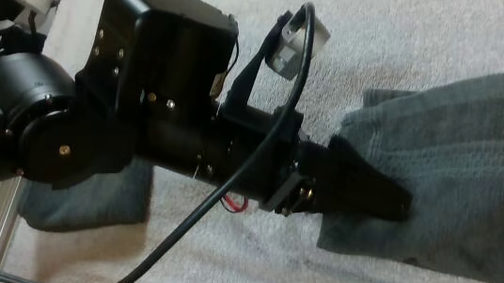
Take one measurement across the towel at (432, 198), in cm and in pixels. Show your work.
Physical span ≈ 12.8 cm
Edges: (420, 265), (455, 83)
Apparent span = √((455 - 420)² + (265 - 83)²) = 185 px
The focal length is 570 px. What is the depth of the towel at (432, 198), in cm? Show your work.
Depth = focal length × physical span / apparent span = 570 × 12.8 / 185 = 39.4 cm
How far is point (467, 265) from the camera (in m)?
0.366
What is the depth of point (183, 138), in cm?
31.7
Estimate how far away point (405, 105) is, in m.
0.412
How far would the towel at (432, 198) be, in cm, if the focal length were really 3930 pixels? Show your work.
Depth = focal length × physical span / apparent span = 3930 × 12.8 / 185 = 271.9 cm
